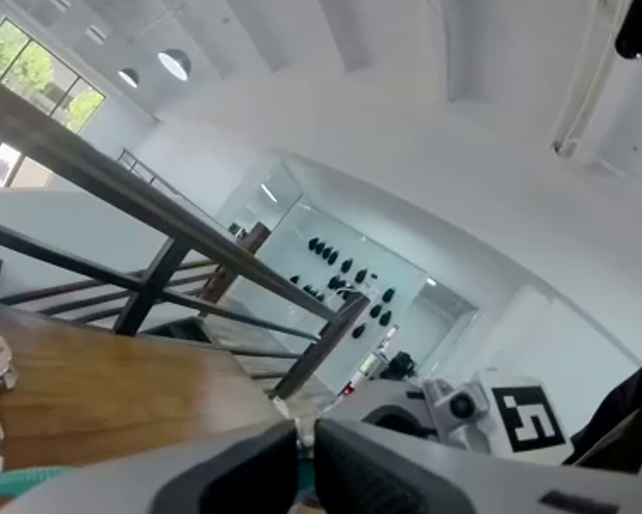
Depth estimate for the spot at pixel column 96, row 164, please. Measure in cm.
Estimated at 39.4 cm.
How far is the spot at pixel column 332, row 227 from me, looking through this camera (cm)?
Approximately 482.9 cm.
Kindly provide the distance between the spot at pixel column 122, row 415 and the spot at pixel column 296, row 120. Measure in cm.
367.0 cm
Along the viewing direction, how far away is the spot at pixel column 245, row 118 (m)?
The spot at pixel column 245, row 118 sits about 3.778 m away.
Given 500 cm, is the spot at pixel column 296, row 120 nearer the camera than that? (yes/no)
yes
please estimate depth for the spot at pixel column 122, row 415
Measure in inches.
Its depth is about 11.0 in.
